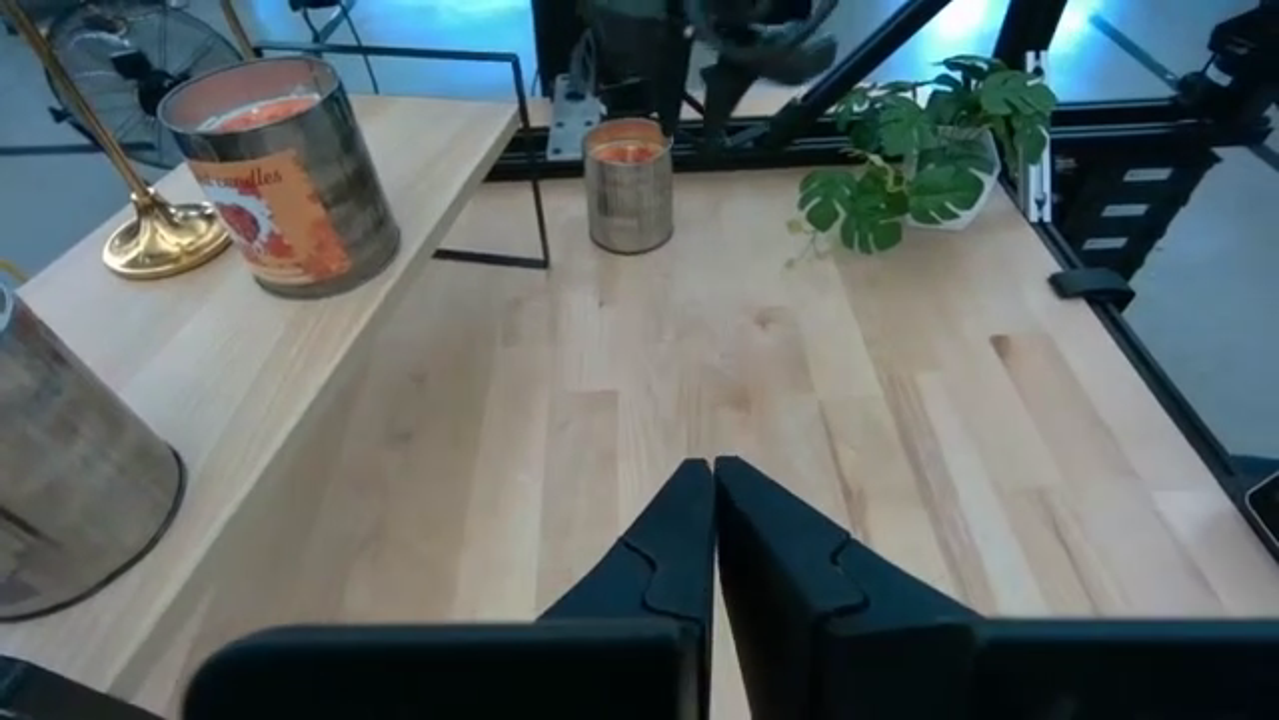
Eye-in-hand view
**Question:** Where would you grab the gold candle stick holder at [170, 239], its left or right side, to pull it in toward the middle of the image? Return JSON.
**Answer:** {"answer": "right"}

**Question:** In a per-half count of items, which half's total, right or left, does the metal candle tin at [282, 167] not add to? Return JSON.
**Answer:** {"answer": "right"}

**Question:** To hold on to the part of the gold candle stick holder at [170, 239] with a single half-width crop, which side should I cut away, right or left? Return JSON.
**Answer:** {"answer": "right"}

